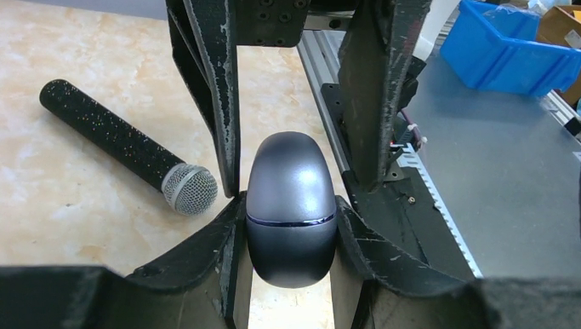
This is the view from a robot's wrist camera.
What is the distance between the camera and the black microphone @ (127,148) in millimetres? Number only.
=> 376
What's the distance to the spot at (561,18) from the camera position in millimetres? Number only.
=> 2654
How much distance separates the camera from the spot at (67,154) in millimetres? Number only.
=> 390
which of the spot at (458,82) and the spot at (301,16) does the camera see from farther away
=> spot at (458,82)
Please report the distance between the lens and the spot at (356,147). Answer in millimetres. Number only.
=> 154
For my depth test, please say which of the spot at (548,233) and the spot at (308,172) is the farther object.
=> spot at (548,233)
